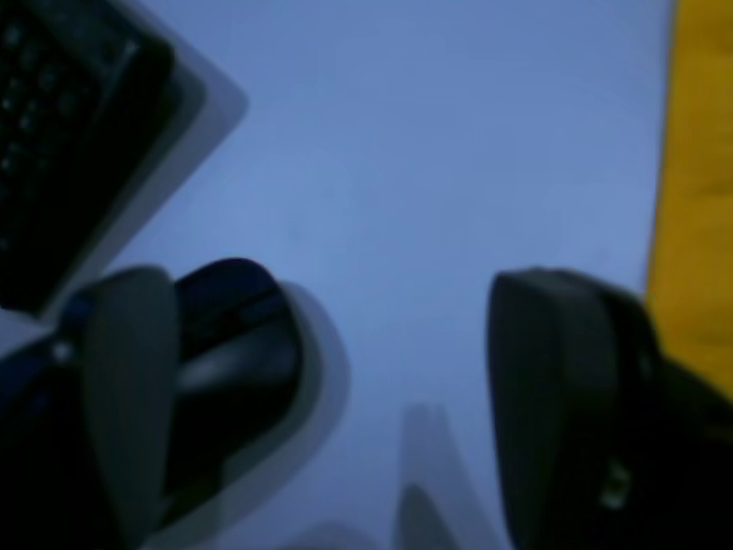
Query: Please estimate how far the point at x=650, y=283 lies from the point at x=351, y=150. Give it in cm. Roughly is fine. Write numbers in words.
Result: eleven centimetres
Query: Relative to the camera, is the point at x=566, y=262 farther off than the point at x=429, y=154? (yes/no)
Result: no
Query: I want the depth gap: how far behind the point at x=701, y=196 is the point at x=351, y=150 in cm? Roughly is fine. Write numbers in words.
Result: seven centimetres
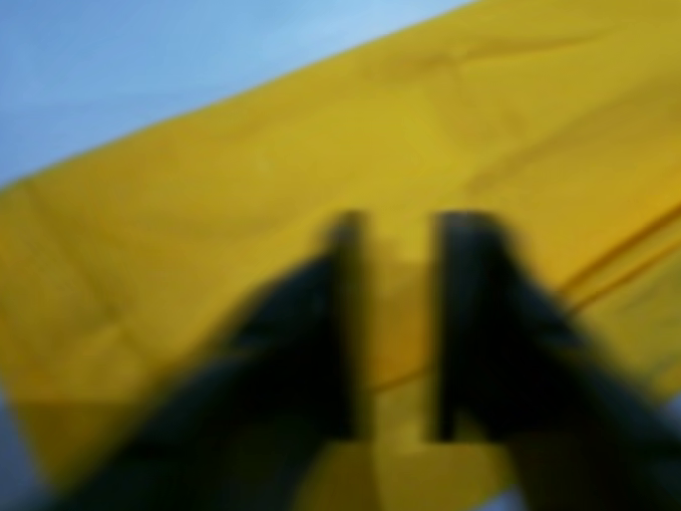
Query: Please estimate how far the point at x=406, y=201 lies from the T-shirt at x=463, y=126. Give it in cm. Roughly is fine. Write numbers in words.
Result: three centimetres
